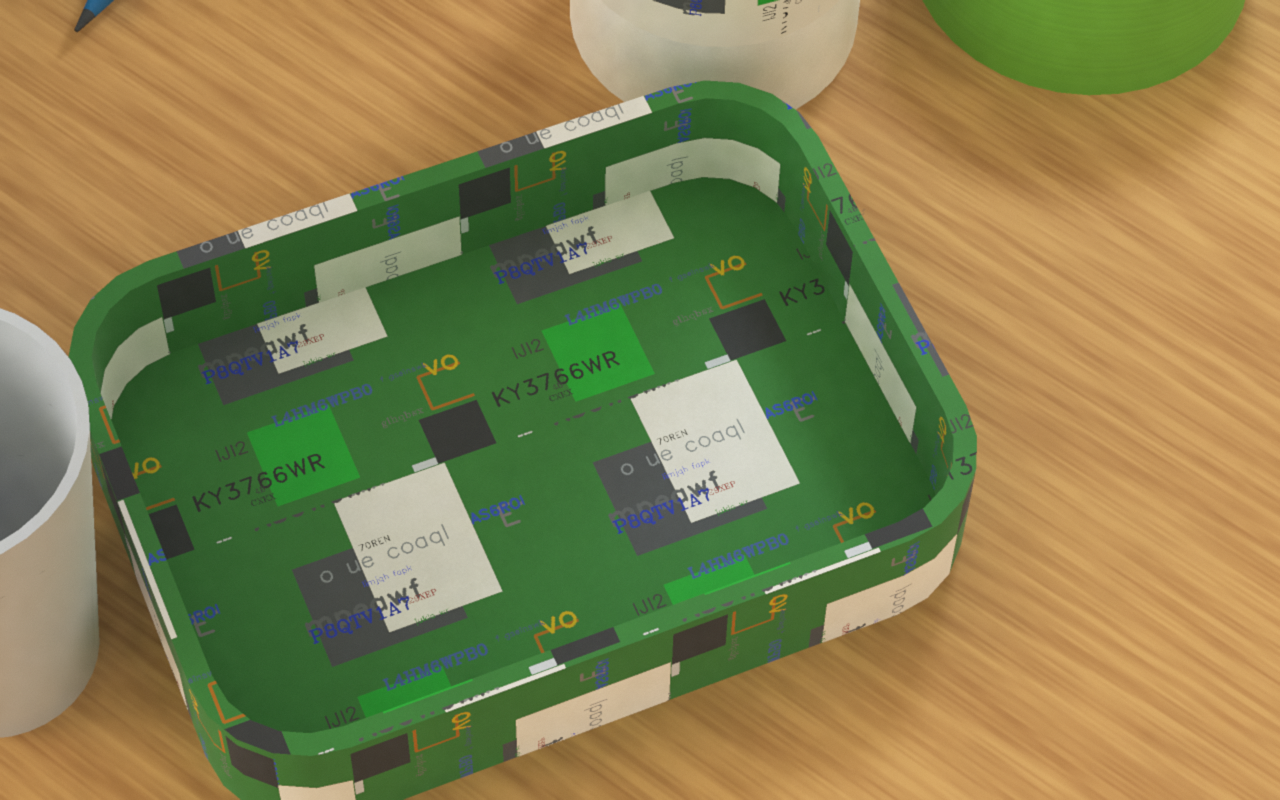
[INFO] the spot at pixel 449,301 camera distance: 959 millimeters
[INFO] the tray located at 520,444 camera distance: 935 millimeters
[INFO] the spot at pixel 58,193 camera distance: 981 millimeters
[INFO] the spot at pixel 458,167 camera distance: 936 millimeters
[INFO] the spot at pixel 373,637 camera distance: 903 millimeters
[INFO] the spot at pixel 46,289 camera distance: 963 millimeters
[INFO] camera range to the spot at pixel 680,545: 919 millimeters
